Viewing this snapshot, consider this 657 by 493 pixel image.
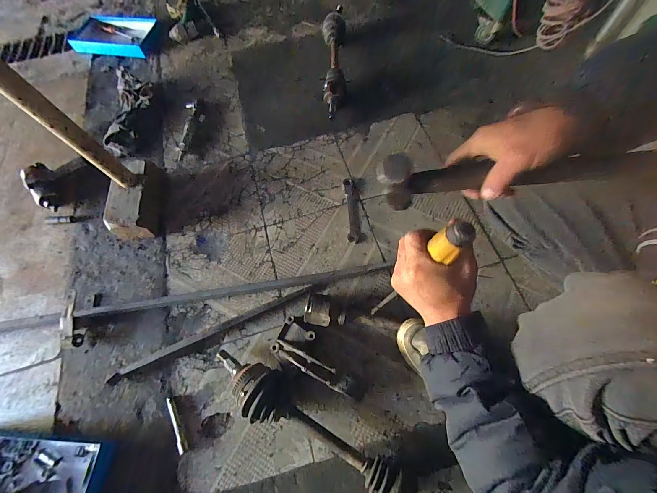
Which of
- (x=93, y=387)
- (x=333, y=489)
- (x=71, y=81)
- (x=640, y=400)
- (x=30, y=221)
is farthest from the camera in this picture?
(x=71, y=81)

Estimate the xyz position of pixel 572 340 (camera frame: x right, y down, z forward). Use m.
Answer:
(0.209, 0.081, 0.243)

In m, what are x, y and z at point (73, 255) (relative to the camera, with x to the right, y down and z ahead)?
(-0.768, 0.028, 0.852)

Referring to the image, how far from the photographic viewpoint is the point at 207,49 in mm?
1289

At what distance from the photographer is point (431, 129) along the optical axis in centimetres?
97.5

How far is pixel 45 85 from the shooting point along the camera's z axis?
1330 millimetres

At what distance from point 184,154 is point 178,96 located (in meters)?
0.295

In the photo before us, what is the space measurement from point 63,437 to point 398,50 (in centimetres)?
161.3

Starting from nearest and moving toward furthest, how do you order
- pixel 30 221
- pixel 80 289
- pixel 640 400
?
1. pixel 640 400
2. pixel 80 289
3. pixel 30 221

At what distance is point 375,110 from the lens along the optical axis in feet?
3.643

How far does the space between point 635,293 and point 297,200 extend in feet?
2.536

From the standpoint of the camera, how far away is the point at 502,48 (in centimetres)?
111.3

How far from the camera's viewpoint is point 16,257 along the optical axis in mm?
861

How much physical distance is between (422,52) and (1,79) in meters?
1.358

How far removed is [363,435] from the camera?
60.5 centimetres

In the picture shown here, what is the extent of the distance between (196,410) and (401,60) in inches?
56.67

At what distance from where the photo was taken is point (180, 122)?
3.562ft

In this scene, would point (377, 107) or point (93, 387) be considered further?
point (377, 107)

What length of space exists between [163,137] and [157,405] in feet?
2.913

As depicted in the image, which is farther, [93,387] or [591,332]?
[93,387]

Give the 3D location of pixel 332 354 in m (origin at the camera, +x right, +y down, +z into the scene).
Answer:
(0.011, 0.259, 0.678)

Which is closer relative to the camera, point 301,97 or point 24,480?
point 24,480

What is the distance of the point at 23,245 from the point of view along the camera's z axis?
87.8 centimetres
